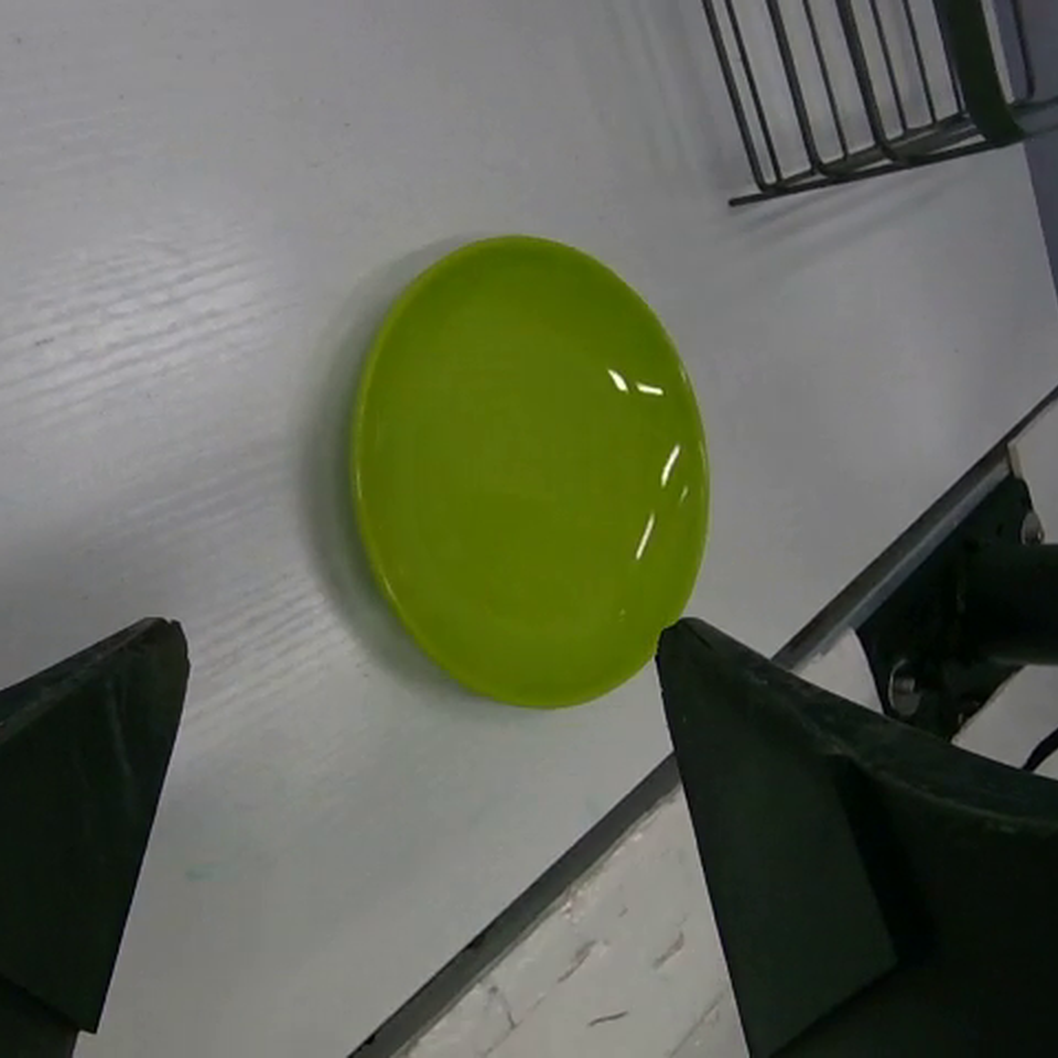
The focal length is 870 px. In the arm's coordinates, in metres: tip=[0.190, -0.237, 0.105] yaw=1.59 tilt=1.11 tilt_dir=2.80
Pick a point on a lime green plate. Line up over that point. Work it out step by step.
Lime green plate: pixel (530, 472)
Going straight down, the gripper lands at: (226, 634)
Offset right in the picture ≈ 0.101 m
Offset up in the picture ≈ 0.052 m
Picture right, in the arm's axes = (cos(yaw), sin(yaw)) = (cos(1.59), sin(1.59)) = (-0.019, 1.000)
Picture up, in the arm's axes = (-sin(yaw), cos(yaw)) = (-1.000, -0.019)
Move = offset right · picture right + offset up · picture up = 0.101 · (-0.019, 1.000) + 0.052 · (-1.000, -0.019) = (-0.054, 0.100) m
New position = tip + move = (0.190, -0.237) + (-0.054, 0.100) = (0.136, -0.137) m
Distance to move = √((-0.054)² + 0.100²) = 0.114 m
Lined up already (within 0.02 m)? 0.114 ≥ 0.02, so no
